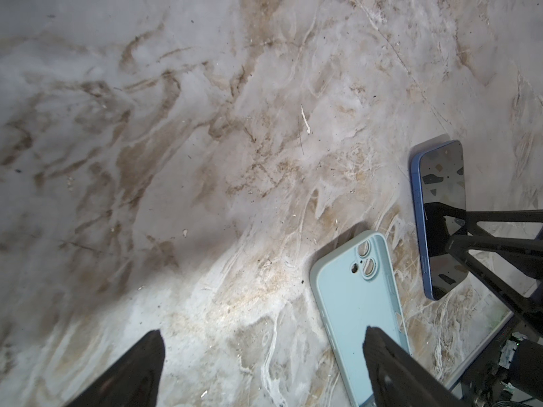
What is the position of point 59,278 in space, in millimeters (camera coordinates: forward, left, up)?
(109, 106, -35)

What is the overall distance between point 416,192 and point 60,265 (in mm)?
272

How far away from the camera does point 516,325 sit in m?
0.326

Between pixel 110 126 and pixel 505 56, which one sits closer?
pixel 110 126

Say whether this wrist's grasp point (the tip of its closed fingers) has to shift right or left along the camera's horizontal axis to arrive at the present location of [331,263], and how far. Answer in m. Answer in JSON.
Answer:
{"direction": "right", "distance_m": 0.050}

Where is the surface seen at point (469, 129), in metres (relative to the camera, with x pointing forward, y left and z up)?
(0.266, -0.221, 0.076)

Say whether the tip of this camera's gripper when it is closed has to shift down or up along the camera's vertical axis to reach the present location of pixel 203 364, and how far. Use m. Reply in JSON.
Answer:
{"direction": "down", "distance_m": 0.042}

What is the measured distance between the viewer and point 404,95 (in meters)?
0.216

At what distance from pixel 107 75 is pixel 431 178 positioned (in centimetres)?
26.4

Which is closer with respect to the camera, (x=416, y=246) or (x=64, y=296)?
(x=64, y=296)

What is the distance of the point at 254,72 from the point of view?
15.1 cm

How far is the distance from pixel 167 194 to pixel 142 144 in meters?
0.028

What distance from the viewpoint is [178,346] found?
13.5cm

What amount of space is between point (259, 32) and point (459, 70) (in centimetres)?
22.9

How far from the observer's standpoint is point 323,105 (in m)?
0.177

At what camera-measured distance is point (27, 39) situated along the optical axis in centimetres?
10.3

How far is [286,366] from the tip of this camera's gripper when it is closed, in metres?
0.101

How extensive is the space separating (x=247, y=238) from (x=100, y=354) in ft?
0.327

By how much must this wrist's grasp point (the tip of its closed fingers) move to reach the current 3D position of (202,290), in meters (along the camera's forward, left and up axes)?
(0.049, 0.040, 0.004)

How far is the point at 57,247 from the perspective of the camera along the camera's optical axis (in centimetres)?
10.9

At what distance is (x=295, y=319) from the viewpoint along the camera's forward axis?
17.2 centimetres

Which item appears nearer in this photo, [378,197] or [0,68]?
[0,68]

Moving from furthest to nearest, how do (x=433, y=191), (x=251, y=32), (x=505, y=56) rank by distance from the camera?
(x=505, y=56) > (x=433, y=191) > (x=251, y=32)

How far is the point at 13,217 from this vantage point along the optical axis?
10.1cm

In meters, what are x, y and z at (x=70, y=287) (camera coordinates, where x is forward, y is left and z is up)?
(0.111, 0.102, -0.040)

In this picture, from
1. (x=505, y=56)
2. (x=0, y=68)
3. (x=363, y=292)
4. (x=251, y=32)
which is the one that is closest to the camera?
(x=0, y=68)

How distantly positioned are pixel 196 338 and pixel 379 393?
4.14 inches
